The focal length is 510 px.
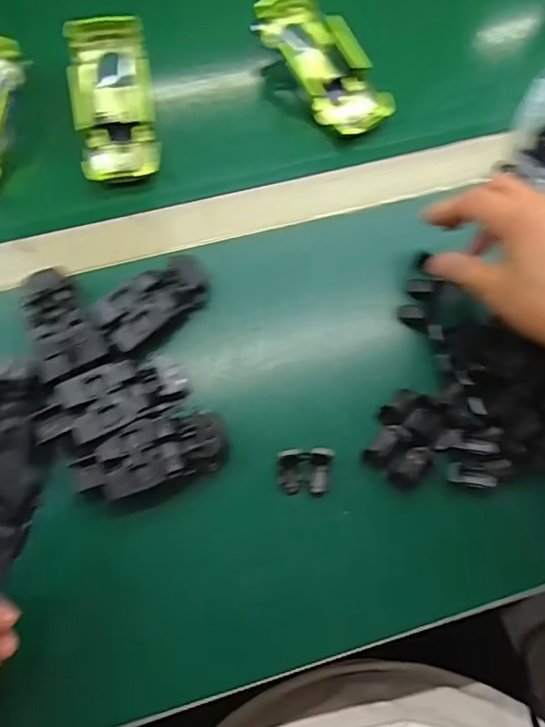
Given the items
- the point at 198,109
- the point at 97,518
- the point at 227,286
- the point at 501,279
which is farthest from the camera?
the point at 198,109

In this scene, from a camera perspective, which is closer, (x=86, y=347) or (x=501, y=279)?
(x=501, y=279)

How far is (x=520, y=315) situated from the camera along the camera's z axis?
29.5 cm

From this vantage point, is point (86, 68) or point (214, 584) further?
point (86, 68)

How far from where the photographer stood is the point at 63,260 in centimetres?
38.2

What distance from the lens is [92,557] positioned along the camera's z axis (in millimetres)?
333

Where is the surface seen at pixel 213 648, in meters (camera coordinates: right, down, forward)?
(-0.040, 0.194, 0.348)

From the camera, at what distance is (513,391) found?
13.73 inches

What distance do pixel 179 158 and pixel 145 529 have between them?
11.90 inches

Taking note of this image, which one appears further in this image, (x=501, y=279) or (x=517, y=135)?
(x=517, y=135)

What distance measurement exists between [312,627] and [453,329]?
0.234 m

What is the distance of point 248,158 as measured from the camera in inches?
17.77

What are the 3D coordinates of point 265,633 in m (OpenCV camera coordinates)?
(-0.005, 0.188, 0.356)

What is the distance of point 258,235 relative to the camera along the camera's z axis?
416mm

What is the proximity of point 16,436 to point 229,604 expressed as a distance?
18.3 centimetres

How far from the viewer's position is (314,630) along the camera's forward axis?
359 mm

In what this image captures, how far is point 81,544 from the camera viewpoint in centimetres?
33.1

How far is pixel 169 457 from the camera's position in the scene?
329 millimetres

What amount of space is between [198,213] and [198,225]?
11 millimetres

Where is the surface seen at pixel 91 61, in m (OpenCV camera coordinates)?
(-0.153, -0.255, 0.430)

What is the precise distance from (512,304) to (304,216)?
0.617ft

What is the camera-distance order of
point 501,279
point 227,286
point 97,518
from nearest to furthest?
point 501,279, point 97,518, point 227,286

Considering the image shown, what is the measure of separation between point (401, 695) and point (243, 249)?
35.7 centimetres
